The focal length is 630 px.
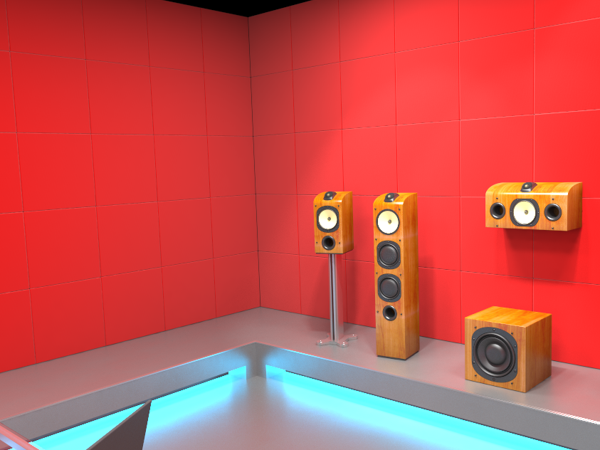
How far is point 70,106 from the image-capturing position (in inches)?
169

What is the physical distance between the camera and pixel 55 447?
137 inches

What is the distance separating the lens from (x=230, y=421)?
373cm

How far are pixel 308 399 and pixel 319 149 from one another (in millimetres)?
1961

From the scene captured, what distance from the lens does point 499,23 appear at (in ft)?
12.6

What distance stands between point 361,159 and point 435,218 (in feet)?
2.46

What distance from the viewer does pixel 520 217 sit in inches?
143

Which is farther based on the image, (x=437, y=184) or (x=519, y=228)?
(x=437, y=184)

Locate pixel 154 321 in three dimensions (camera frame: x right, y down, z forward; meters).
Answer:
(-1.11, 0.73, 4.83)

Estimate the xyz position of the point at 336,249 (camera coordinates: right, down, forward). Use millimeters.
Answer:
(245, 165, 4240)

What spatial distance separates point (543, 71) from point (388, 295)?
1.63 metres

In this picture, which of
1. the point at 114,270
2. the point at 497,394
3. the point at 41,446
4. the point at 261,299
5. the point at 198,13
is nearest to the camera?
the point at 497,394

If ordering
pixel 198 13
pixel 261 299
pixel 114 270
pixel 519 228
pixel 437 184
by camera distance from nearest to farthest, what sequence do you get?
pixel 519 228 → pixel 437 184 → pixel 114 270 → pixel 198 13 → pixel 261 299

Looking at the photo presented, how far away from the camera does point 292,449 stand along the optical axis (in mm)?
3321

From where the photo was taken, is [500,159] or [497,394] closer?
[497,394]

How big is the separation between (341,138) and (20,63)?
7.33ft

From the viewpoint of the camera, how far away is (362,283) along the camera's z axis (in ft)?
15.7

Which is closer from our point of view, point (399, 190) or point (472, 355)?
point (472, 355)

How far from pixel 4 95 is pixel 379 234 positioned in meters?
2.48

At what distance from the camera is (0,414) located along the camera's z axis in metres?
3.33

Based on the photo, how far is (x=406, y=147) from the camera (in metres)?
4.40

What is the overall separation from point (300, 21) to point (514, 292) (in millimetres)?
2647

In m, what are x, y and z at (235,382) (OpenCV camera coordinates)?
(-0.45, 1.10, 4.41)
